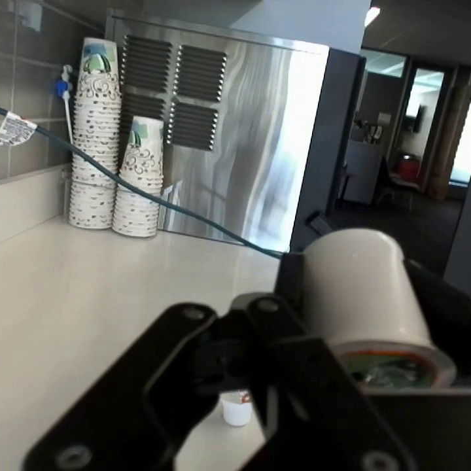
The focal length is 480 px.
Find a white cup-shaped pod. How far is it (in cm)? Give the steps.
Position in the image: (362, 308)
Edges: (304, 288), (411, 288)
Span in the image = 411 - 304 = 107 px
Actual span ~ 3.3 cm
Distance = focal length * actual span / span in the image = 480 * 3.3 / 107 = 14.8 cm
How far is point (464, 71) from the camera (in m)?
5.648
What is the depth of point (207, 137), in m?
1.022
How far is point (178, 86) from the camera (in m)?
0.994
